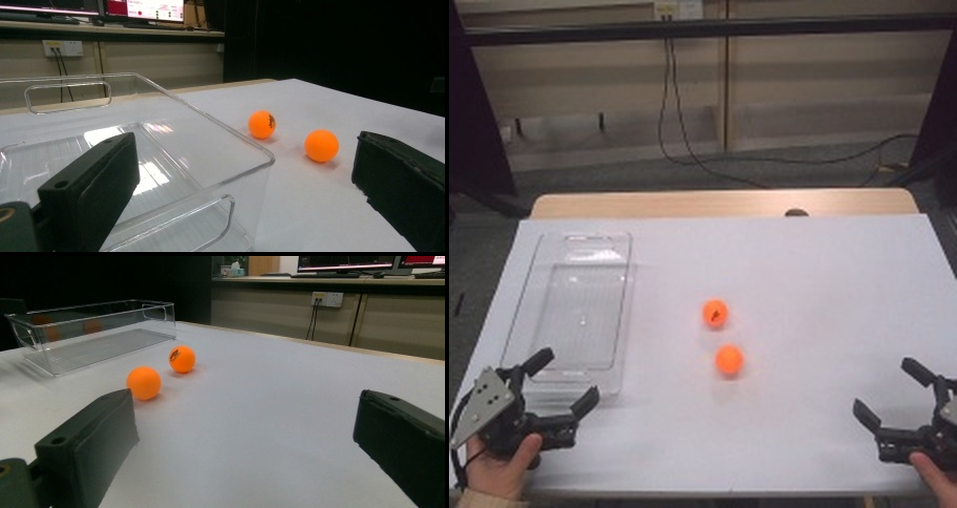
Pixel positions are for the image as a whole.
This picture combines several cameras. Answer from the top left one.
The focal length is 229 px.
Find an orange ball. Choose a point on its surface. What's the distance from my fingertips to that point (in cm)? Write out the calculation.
Where the fingertips would meet: pixel (242, 141), depth ≈ 11.4 cm
Orange ball: pixel (261, 125), depth ≈ 31.5 cm
Ahead = object depth − fingertip depth = 31.5 − 11.4 = 20.1 cm
Right of the fingertips ≈ 4.4 cm
Down from the fingertips ≈ -0.8 cm
Straight-line distance = √(ahead² + right² + down²) = √(20.1² + 4.4² + (-0.8)²) = 20.6 cm
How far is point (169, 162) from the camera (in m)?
0.261
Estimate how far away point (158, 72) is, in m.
1.614
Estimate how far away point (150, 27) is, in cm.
169.8
